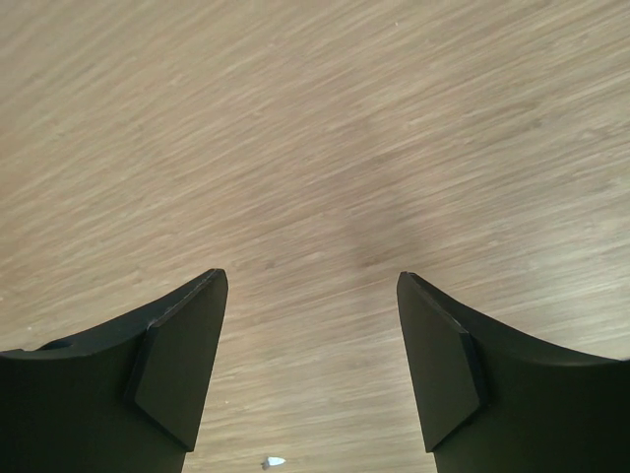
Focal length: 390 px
ok so the spot at <454, 451> and the spot at <178, 149>, which one is further away from the camera in this shot
the spot at <178, 149>
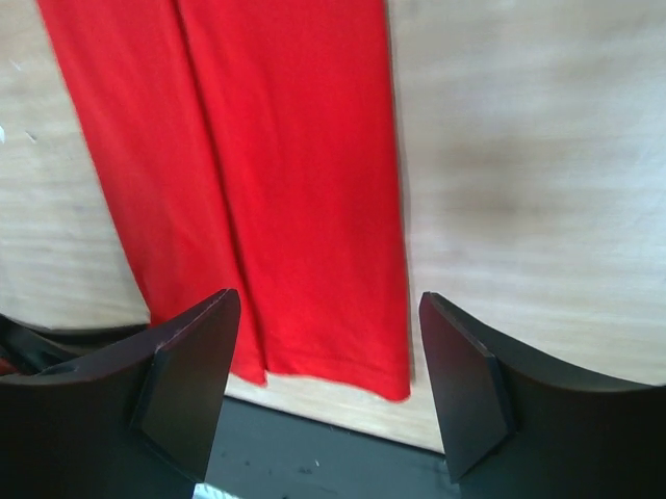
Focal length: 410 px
ok so the spot at <498, 460> and the spot at <427, 84>, which one is further away from the camera in this shot
the spot at <427, 84>
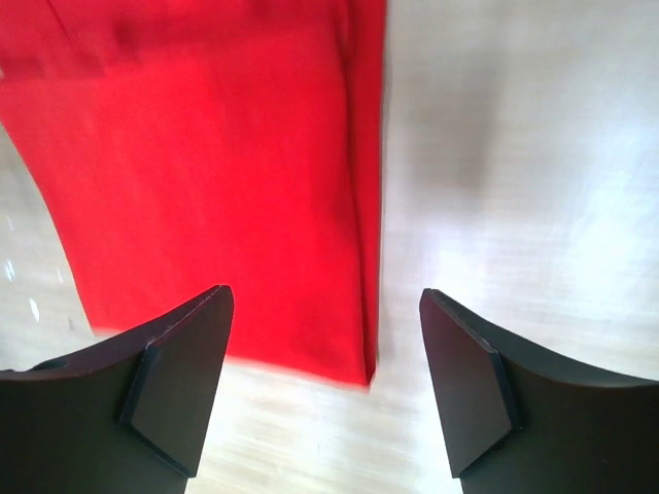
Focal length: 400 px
ok so the spot at <194, 22> and the spot at <57, 70>, which one is further away from the camera in this shot
the spot at <57, 70>
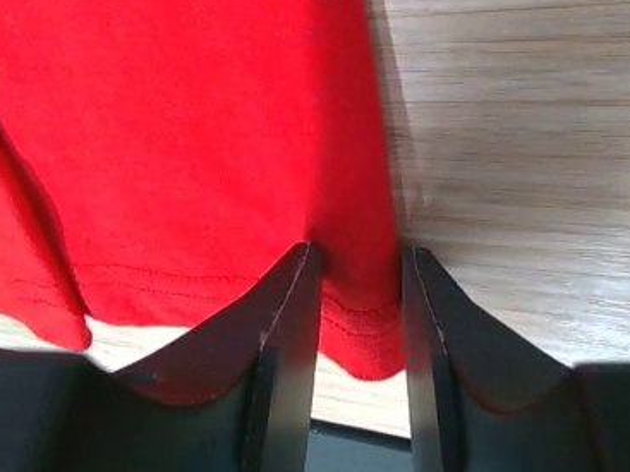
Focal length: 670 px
ok so the spot at <225, 332> and the spot at <23, 311>, which one is further away from the camera in this shot
the spot at <23, 311>
